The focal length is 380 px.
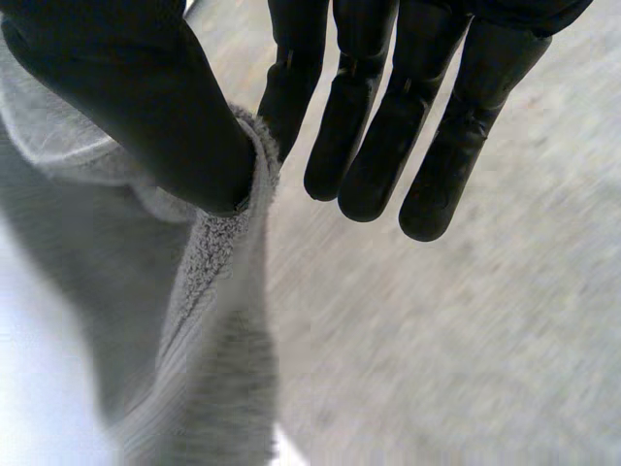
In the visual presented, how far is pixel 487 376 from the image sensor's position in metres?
0.498

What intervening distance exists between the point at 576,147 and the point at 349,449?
0.524m

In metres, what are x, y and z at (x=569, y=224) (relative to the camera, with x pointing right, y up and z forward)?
(0.338, 0.007, 0.489)

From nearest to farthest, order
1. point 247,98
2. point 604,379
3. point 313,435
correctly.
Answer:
point 604,379
point 313,435
point 247,98

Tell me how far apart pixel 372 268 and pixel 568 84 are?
0.370 m

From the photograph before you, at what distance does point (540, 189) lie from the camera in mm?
509

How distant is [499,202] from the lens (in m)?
0.528

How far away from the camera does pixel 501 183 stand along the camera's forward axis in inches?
20.91

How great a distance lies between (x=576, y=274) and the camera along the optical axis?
477 mm

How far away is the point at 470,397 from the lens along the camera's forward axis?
19.75 inches

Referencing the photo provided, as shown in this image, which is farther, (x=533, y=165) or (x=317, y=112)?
(x=317, y=112)

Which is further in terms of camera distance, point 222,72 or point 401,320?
point 222,72

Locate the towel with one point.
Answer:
[214, 321]

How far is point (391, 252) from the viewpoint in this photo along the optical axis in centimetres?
57.9

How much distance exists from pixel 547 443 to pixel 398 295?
24.9 centimetres

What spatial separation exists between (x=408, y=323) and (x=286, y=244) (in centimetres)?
23.6

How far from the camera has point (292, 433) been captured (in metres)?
0.592

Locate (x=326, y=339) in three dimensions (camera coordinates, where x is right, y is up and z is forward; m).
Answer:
(0.030, -0.171, 0.597)
